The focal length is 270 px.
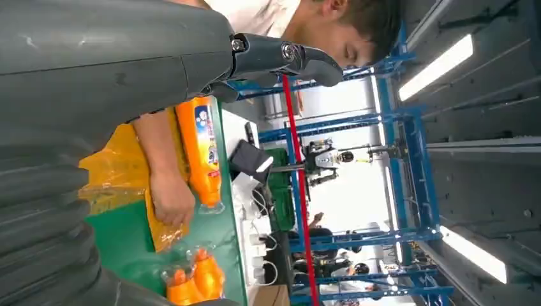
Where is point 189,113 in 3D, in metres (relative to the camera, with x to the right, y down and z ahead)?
(-0.196, -0.094, 0.623)

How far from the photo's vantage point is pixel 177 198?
1.723 feet

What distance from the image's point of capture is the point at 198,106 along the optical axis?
0.636 metres

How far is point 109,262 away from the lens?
410 millimetres

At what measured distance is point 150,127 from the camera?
0.502 metres

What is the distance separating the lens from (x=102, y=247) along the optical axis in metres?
0.401

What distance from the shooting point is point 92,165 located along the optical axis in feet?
1.312

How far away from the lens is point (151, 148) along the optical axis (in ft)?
1.659

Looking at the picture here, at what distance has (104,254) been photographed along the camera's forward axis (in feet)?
1.323

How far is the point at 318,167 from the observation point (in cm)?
410.7
